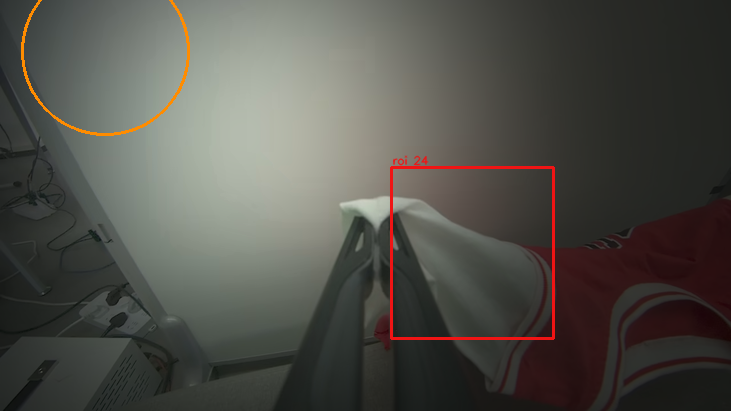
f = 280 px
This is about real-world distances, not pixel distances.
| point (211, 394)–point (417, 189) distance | 372 millimetres |
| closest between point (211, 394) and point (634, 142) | point (211, 394) |
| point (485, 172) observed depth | 433 millimetres |
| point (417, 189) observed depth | 430 millimetres |
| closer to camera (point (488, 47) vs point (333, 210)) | point (488, 47) |
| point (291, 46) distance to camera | 308 millimetres |
